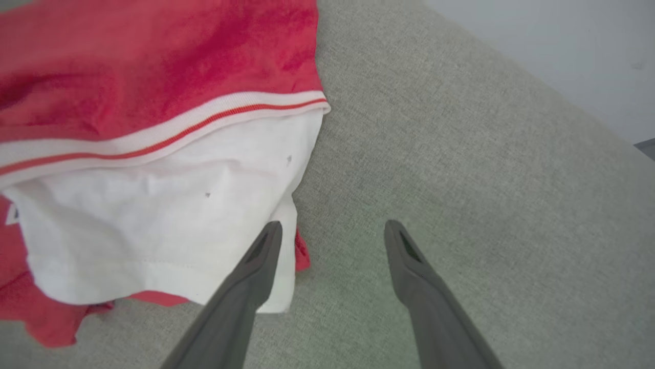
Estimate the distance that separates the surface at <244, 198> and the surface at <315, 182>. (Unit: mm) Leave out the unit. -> 45
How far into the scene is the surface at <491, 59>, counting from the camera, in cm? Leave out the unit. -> 18.9
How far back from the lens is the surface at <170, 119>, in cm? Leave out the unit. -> 16.4
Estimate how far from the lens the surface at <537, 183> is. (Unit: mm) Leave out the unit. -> 166
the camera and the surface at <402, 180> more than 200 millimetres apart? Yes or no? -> No
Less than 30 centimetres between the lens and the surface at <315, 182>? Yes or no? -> Yes
